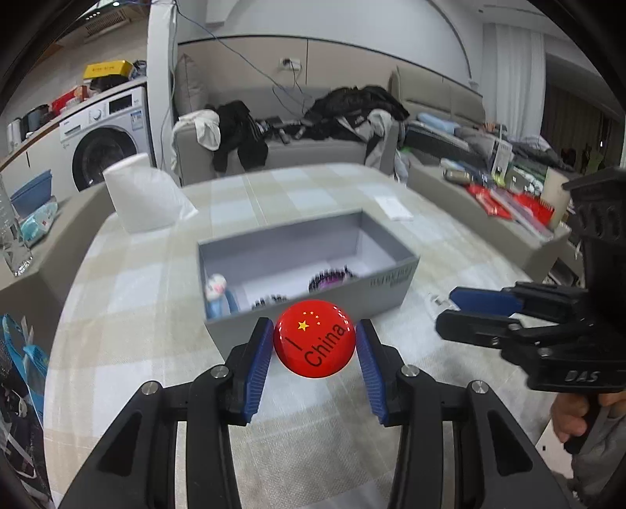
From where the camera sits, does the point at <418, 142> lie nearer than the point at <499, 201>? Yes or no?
no

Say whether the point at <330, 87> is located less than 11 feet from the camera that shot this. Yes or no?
yes

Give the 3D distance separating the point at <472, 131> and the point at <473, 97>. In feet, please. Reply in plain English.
Roughly 4.3 feet in a straight line.

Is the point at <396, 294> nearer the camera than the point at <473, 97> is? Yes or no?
yes

